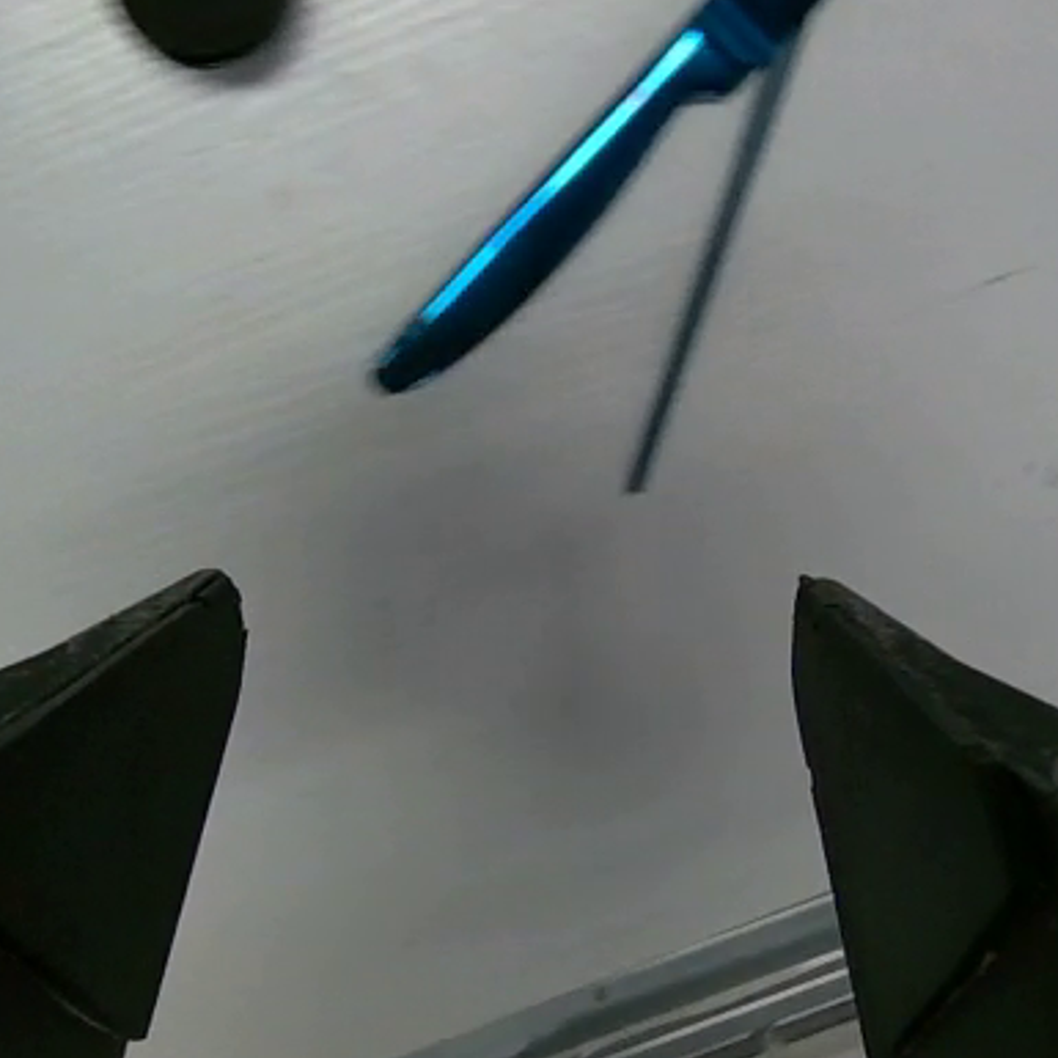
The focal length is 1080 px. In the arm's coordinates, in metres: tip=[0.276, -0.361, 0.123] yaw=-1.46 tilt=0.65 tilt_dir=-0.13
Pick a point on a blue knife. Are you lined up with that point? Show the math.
Blue knife: pixel (765, 1)
Going straight down, the gripper lands at: (448, 428)
Gap right in the image: about 0.072 m
Gap up in the image: about 0.095 m
Image right, in the arm's axes = (cos(yaw), sin(yaw)) = (cos(-1.46), sin(-1.46)) = (0.111, -0.994)
Image up, in the arm's axes = (-sin(yaw), cos(yaw)) = (0.994, 0.111)
Move = gap right * image right + gap up * image up = 0.072 * (0.111, -0.994) + 0.095 * (0.994, 0.111) = (0.102, -0.061) m
New position = tip + move = (0.276, -0.361) + (0.102, -0.061) = (0.378, -0.422) m
Length of the move = sqrt(0.102^2 + (-0.061)^2) = 0.119 m
Lined up (within 0.02 m)? 0.119 >= 0.02, so no
